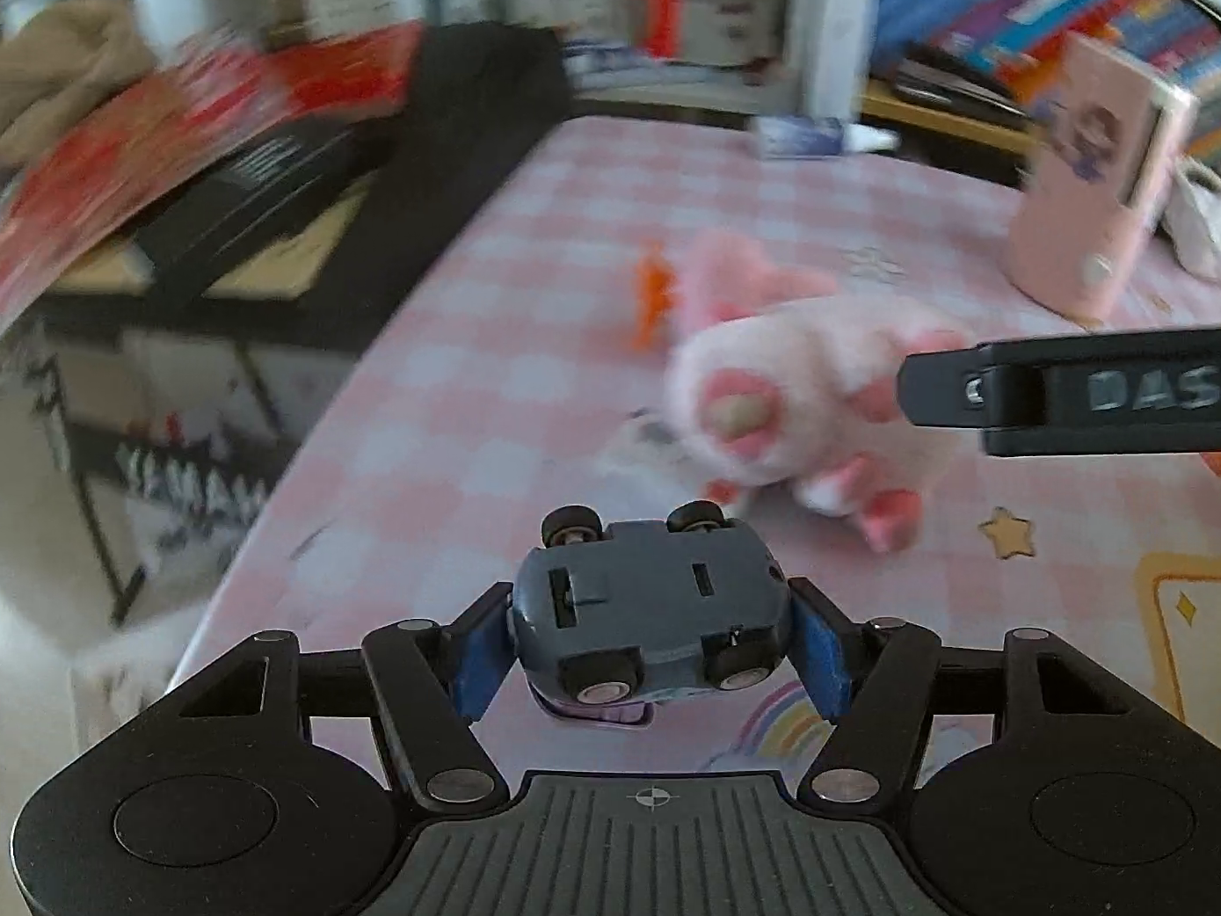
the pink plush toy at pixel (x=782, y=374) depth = 20.2 centimetres
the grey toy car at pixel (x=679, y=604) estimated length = 5.3 centimetres
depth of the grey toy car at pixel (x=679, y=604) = 11.9 centimetres
